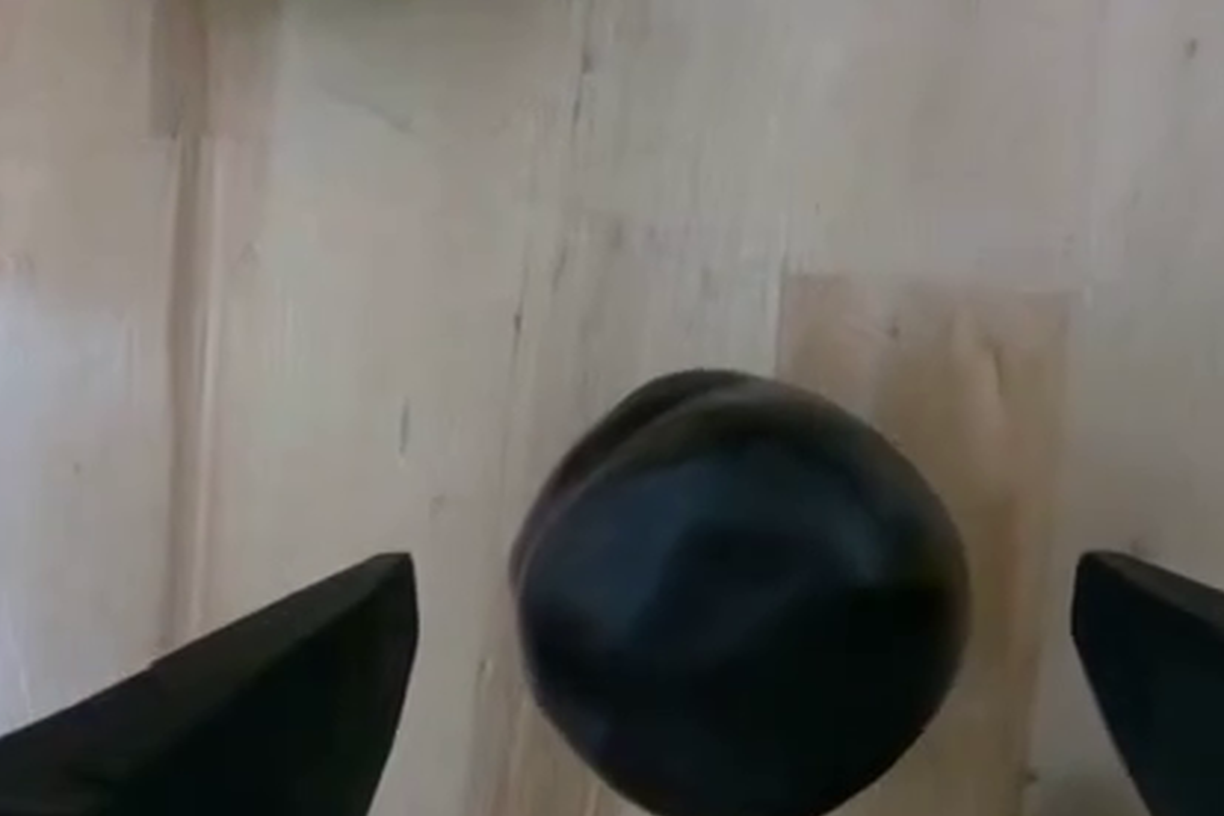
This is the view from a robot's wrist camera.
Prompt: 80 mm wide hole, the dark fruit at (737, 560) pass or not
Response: Yes

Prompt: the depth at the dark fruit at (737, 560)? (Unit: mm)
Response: 100 mm

